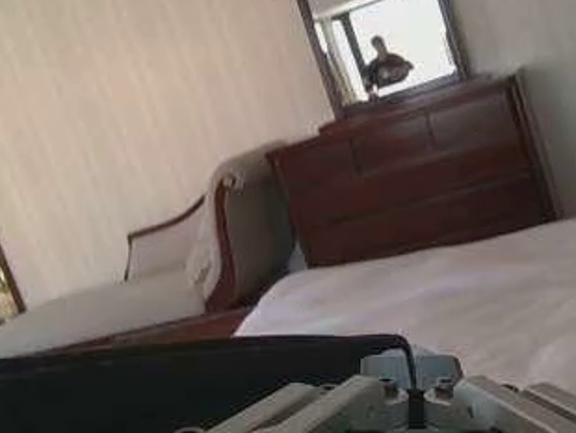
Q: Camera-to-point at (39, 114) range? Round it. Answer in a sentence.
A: From the lens, the point at (39, 114) is about 4.3 m away.
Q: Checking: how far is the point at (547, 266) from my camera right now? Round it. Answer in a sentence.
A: In this image, the depth of the point at (547, 266) is roughly 1.2 m.
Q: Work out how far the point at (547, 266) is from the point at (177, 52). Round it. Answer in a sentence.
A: The distance of the point at (547, 266) from the point at (177, 52) is about 3.0 m.
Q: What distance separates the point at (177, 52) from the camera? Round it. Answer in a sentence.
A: Relative to the camera, the point at (177, 52) sits at a depth of 3.9 m.
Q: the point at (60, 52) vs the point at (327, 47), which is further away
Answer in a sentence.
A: From the camera's viewpoint, the farther of the point at (60, 52) and the point at (327, 47) is the point at (60, 52).
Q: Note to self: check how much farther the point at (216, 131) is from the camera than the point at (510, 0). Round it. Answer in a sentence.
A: The front-to-back separation from the point at (510, 0) back to the point at (216, 131) is 0.7 m.
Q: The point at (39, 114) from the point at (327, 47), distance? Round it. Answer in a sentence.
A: A straight line from the point at (39, 114) to the point at (327, 47) would be 1.8 m long.
